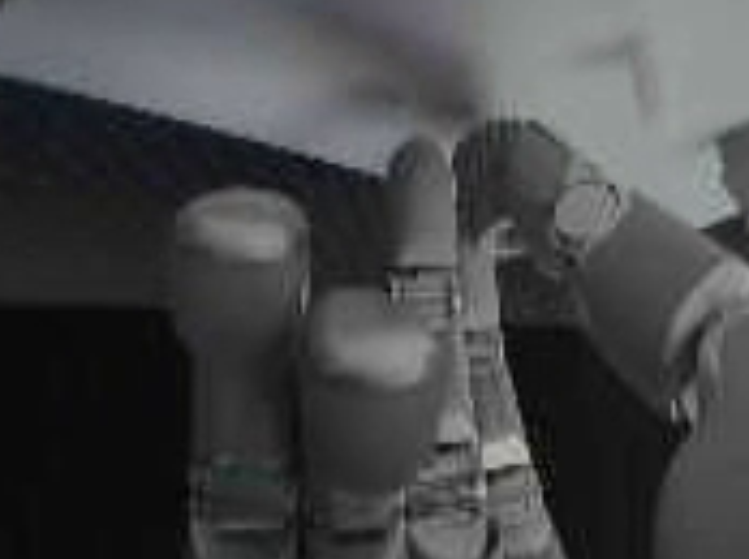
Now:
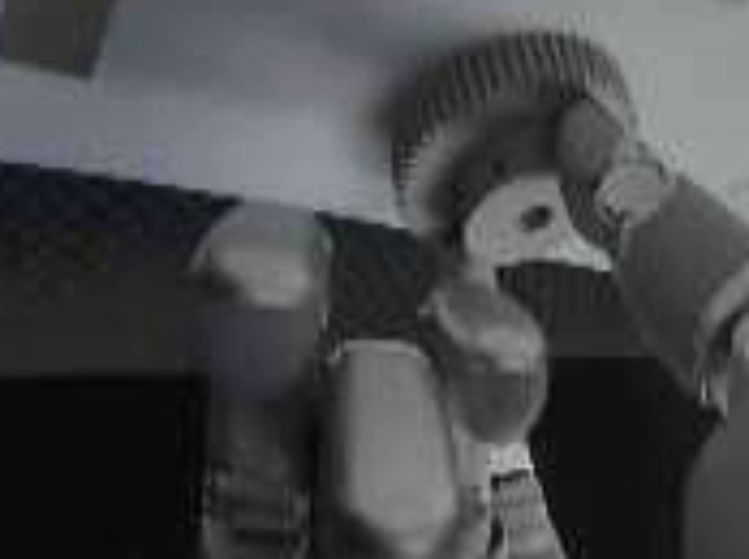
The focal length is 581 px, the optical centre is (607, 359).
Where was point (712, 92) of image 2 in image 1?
out of view
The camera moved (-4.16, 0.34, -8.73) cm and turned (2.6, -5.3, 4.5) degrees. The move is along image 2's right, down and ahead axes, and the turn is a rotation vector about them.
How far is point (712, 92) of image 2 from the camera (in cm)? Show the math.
Same point in image 1: out of view, so can't triangulate
Depth by eye ~ 15.3 cm
